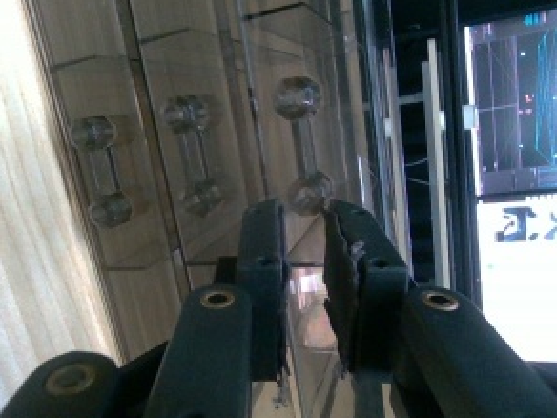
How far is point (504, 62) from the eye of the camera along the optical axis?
145.8 cm

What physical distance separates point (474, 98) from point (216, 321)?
5.315ft

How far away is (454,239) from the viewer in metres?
1.18

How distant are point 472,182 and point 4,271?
132.7cm

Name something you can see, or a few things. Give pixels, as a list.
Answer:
- clear handle (304, 147)

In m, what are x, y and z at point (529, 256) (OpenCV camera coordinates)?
(0.927, 0.177, 1.559)

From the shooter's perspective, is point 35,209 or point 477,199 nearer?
point 35,209

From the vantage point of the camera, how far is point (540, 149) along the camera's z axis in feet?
4.86

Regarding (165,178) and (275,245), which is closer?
(275,245)

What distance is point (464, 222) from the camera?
1154mm

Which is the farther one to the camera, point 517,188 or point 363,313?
point 517,188

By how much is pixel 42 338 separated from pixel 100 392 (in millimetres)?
92

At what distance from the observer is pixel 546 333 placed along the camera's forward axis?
1.61 meters

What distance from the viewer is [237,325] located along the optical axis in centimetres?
6.5

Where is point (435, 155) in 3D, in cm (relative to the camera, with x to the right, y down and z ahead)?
(43.4, -14.7, 116.5)

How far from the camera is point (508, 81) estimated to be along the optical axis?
146.0cm

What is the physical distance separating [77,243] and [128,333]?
0.04 metres

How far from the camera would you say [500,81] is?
57.55 inches
